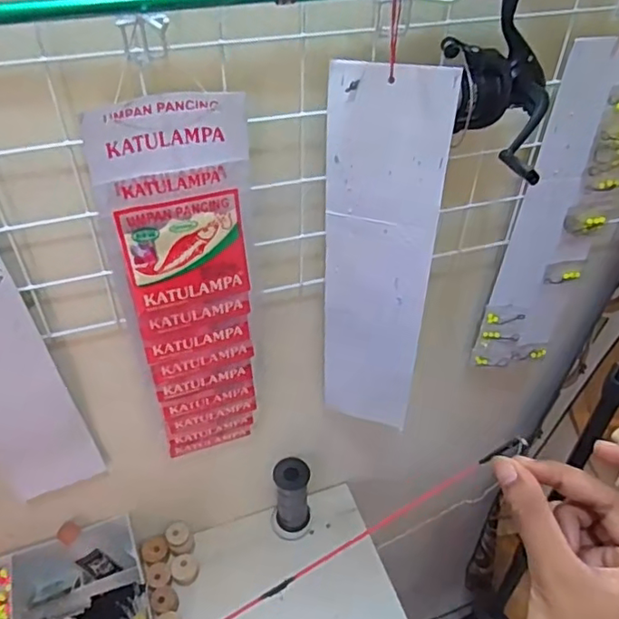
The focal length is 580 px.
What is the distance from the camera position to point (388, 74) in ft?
1.42

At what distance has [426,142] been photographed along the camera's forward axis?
45.8 centimetres

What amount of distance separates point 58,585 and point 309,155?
25.96 inches

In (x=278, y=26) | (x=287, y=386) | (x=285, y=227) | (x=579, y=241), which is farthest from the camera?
(x=287, y=386)

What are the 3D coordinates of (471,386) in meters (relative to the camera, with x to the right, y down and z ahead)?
(0.260, 0.123, 0.926)

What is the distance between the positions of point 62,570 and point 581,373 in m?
0.75

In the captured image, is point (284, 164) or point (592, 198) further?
point (592, 198)

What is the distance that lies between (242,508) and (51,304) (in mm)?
450

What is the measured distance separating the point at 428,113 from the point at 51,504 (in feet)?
1.93

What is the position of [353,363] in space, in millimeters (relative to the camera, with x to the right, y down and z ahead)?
(48, 60, 634)

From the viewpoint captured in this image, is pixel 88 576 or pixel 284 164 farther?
pixel 88 576

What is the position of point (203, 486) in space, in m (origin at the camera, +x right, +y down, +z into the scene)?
(-0.140, 0.234, 0.768)

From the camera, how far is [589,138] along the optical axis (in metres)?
0.54

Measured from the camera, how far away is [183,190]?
45.6 cm

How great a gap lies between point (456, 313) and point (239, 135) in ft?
1.31

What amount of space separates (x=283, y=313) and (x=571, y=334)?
1.564 feet

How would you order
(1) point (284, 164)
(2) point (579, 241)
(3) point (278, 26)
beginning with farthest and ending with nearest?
(2) point (579, 241) → (1) point (284, 164) → (3) point (278, 26)

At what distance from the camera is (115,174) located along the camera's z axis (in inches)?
16.88

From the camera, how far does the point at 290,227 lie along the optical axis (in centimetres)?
55.1

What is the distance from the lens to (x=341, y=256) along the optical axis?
0.55m

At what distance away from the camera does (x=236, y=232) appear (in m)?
0.49

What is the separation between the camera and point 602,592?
273mm

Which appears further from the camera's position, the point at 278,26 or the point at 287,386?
the point at 287,386
